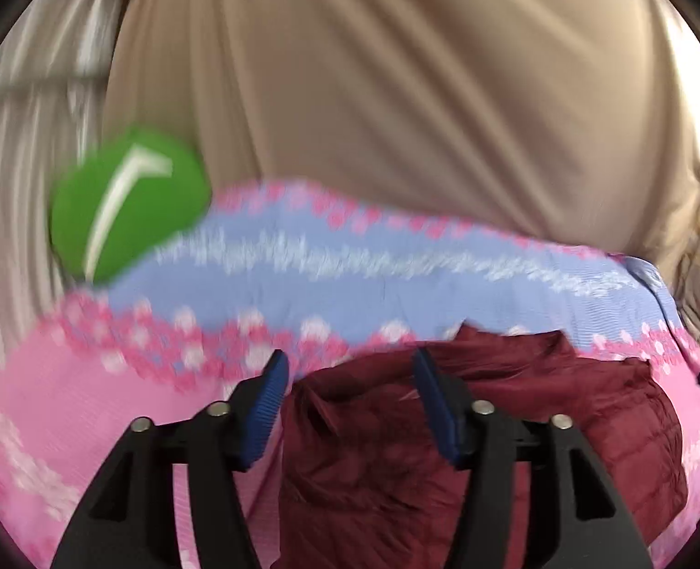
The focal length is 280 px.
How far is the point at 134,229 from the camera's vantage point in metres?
0.374

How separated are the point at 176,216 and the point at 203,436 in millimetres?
497

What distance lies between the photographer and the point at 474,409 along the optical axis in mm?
69

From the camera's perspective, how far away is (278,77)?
1.220ft

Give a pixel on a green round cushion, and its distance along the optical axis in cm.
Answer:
[125, 201], 35.4 cm

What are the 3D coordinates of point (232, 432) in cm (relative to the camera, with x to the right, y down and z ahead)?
(-3.2, 4.1, 6.5)

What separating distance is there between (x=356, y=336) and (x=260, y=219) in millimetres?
263

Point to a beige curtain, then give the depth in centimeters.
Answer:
(396,96), 37.8 centimeters

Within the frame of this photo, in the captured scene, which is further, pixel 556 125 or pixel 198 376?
pixel 556 125

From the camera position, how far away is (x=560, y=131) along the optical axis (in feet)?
1.136

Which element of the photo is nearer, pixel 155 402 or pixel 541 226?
pixel 155 402

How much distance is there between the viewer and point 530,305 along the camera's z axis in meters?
0.378

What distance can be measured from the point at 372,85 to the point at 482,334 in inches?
16.05

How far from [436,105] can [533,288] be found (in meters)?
0.345

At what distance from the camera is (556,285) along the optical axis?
413 mm

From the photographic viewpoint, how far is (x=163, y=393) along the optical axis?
23.8cm

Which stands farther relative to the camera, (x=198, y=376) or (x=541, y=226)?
(x=541, y=226)

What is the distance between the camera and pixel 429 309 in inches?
15.10

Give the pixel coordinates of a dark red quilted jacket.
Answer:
(538, 390)

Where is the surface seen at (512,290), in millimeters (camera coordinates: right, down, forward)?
(261, 10, 399)
